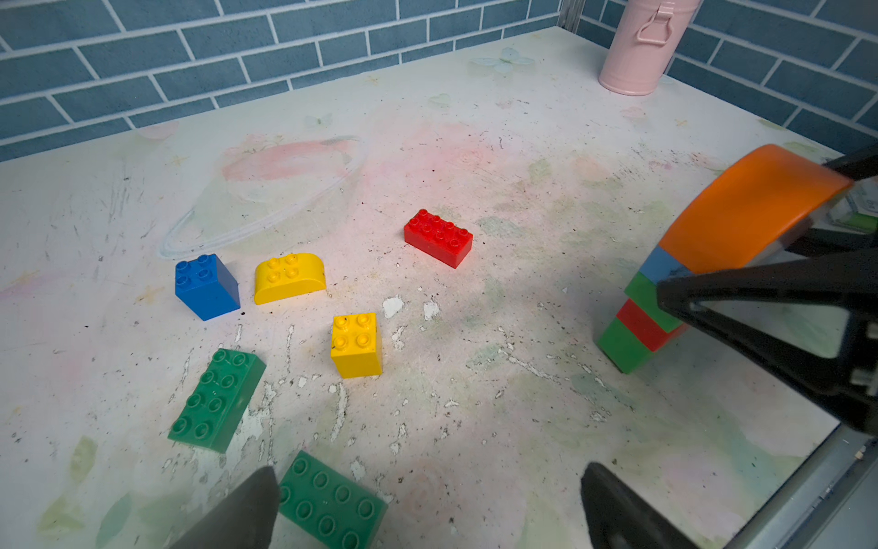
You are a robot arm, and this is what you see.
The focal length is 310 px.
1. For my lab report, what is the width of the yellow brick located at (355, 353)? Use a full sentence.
The width of the yellow brick located at (355, 353) is 3.4 centimetres.
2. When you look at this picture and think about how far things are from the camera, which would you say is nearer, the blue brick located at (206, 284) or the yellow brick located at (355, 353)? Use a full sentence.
Of the blue brick located at (206, 284) and the yellow brick located at (355, 353), the camera is closer to the yellow brick.
